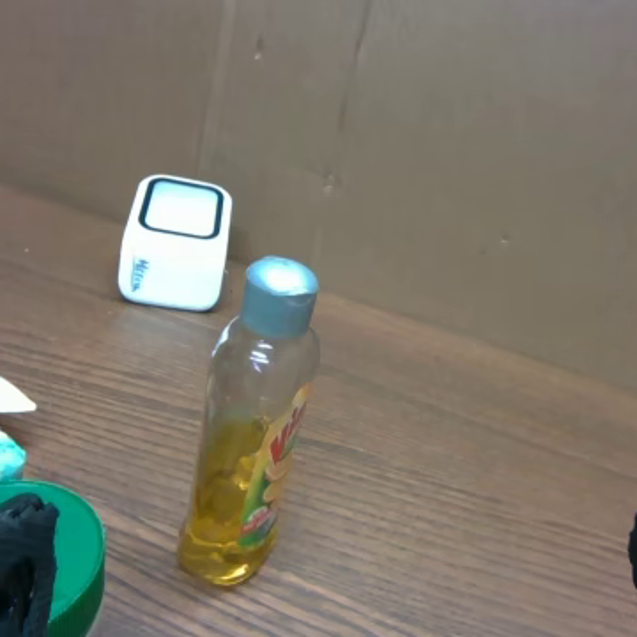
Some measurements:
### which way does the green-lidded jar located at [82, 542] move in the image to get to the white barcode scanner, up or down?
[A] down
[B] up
B

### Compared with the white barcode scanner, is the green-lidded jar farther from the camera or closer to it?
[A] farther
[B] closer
B

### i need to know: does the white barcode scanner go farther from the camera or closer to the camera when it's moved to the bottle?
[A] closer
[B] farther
A

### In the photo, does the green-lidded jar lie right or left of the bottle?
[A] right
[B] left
B

